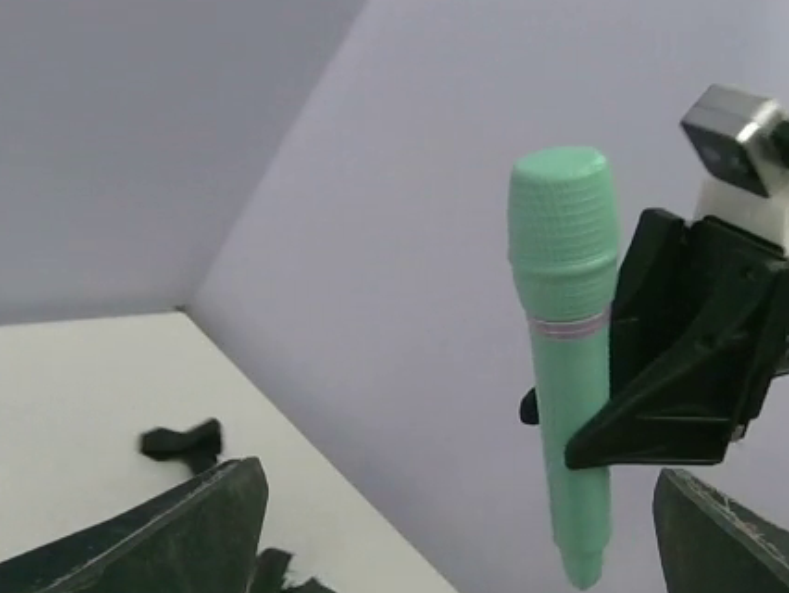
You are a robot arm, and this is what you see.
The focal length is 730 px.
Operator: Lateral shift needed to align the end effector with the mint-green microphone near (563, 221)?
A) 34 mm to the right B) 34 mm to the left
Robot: A
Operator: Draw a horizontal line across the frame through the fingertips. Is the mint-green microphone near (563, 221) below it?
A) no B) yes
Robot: A
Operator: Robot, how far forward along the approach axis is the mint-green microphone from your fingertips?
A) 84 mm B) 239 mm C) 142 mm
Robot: C
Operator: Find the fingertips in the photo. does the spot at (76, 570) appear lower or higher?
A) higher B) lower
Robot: B
